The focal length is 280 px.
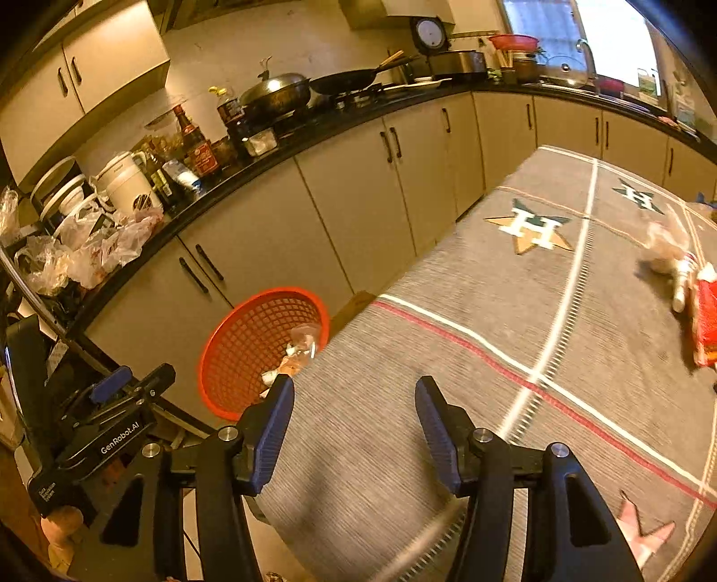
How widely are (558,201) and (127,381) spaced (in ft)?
1.777

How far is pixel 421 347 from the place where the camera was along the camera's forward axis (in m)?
0.192

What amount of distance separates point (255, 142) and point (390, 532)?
0.858 m

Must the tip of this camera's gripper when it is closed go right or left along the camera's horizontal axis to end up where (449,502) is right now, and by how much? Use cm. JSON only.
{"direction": "right", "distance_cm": 5.2}

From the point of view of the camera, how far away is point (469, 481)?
0.061 m

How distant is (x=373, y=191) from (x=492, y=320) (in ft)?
2.879

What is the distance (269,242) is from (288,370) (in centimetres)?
49.4

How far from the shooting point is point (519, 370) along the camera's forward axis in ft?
0.515

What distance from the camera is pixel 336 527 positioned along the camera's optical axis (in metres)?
0.125

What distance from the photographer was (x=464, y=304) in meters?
0.205

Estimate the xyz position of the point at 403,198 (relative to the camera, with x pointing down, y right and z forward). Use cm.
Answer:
(-45.4, 21.0, 106.5)

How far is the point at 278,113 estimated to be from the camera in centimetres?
81.1

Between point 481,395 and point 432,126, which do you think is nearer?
point 481,395

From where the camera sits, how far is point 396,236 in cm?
113.5

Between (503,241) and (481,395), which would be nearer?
(481,395)

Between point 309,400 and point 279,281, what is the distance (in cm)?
70.8

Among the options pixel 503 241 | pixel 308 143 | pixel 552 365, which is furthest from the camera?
pixel 308 143

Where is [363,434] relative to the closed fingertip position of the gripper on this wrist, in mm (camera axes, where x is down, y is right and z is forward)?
(44, 5, 33)

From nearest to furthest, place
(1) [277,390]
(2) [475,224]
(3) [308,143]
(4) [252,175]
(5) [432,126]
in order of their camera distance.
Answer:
(1) [277,390], (2) [475,224], (4) [252,175], (3) [308,143], (5) [432,126]

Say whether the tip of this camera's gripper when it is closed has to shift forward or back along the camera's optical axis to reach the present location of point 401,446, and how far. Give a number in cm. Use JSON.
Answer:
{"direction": "forward", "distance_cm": 2.1}

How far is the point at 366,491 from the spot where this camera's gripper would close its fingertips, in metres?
0.073

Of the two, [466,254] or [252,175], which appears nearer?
[466,254]

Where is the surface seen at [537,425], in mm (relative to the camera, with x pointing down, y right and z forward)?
(71, 113, 128)

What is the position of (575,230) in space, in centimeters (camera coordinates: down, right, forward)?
(-8.5, 24.4, 22.0)

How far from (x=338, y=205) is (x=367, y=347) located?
76.9cm

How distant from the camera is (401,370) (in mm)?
185

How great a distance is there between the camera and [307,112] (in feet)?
2.882
